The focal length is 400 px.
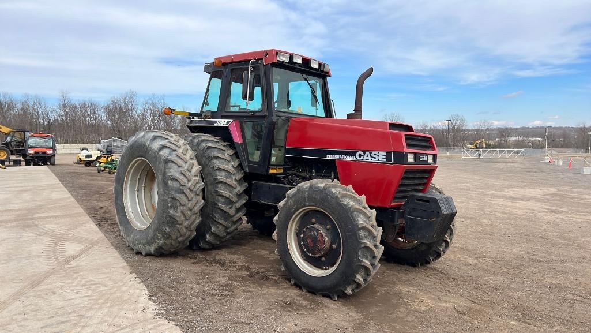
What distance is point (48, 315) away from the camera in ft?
11.9

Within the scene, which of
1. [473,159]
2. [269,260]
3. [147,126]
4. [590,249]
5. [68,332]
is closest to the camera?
[68,332]

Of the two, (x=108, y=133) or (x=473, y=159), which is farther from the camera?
(x=108, y=133)

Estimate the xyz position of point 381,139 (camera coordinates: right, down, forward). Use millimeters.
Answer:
(953, -299, 4414)

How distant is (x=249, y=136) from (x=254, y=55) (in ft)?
3.75

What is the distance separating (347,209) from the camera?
3.96m

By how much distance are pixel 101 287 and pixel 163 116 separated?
60189 mm

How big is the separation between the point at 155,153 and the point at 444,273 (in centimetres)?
416

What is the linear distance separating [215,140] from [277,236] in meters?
1.87

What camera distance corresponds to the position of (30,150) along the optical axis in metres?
25.9

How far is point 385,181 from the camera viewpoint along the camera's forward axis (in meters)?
4.40

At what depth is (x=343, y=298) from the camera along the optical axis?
4.19 meters

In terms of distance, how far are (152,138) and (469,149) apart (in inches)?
2209

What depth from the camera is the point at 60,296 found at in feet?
13.3

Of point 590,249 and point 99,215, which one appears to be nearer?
point 590,249

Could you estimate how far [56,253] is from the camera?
563 centimetres

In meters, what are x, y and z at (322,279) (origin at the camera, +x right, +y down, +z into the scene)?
(0.27, 1.17, 4.15)

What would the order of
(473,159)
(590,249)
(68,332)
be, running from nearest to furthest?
(68,332), (590,249), (473,159)

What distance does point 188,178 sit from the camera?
507cm

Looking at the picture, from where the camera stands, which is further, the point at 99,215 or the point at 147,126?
the point at 147,126

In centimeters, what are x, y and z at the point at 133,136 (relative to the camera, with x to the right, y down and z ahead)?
(-243, -45, 600)

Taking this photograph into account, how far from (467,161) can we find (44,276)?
137 ft

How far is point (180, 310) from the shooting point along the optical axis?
3.75 meters
